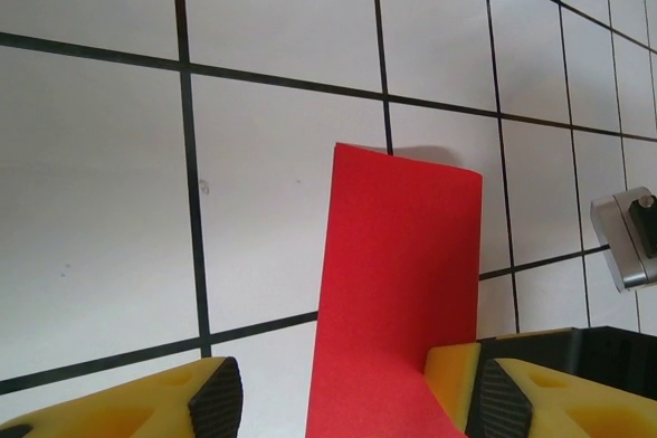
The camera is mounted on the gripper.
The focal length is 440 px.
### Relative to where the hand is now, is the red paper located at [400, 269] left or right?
My answer: right.

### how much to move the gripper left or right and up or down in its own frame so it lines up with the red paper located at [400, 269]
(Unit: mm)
Move the gripper 20mm right and 47mm down.

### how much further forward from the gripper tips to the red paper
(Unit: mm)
114mm ahead.

